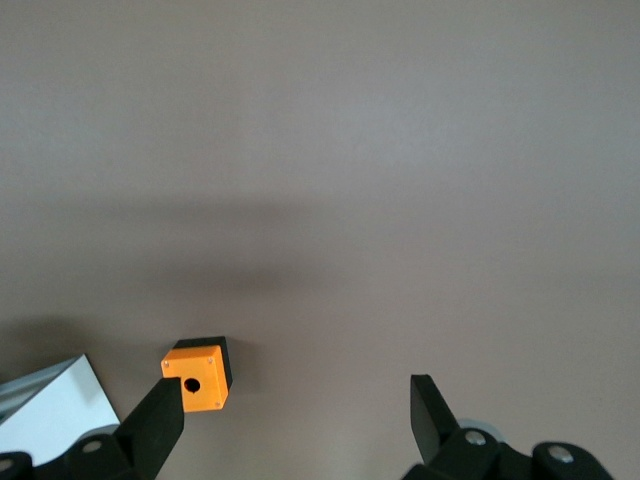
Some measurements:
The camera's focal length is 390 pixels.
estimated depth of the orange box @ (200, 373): 51.0 cm.
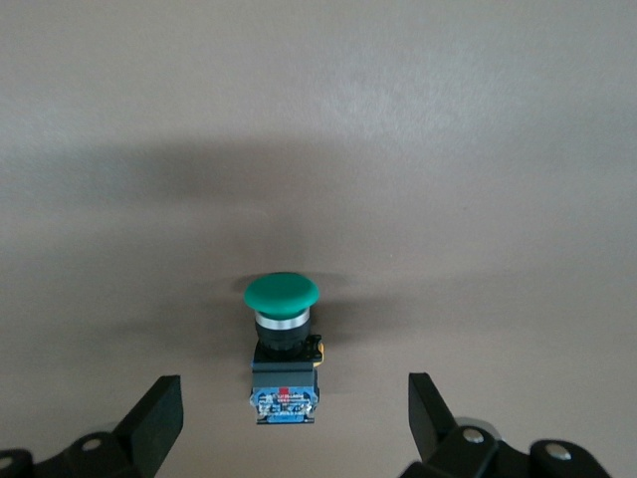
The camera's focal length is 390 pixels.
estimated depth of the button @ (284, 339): 19.5 cm.
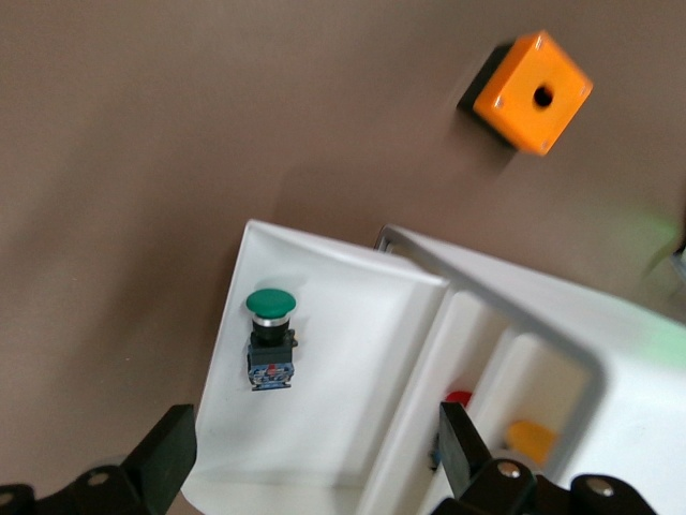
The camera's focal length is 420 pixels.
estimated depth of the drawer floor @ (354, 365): 38.6 cm.
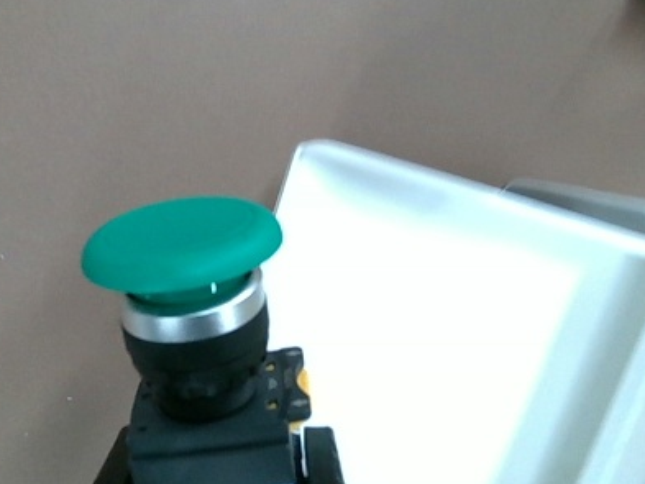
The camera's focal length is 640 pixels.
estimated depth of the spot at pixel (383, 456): 34.5 cm.
